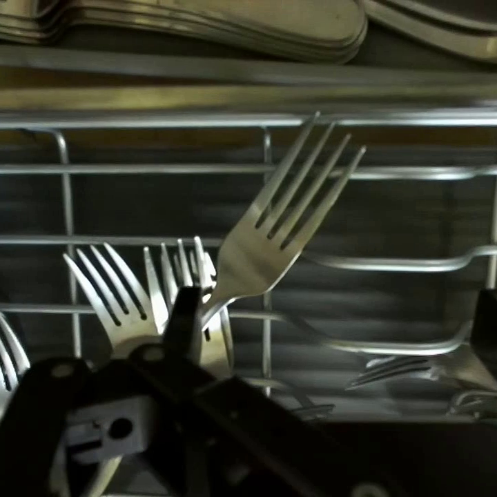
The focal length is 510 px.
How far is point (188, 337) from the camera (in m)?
0.13
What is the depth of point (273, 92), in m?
0.13
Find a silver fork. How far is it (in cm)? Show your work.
Location: (268, 237)
Edge pixels: (248, 209), (303, 248)
Apparent size = √((303 - 248)² + (248 - 209)²) = 67 px
Real size ≈ 2.6 cm
Depth = focal length · real size / apparent size = 510 · 2.6 / 67 = 19.8 cm
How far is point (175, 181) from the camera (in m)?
0.22
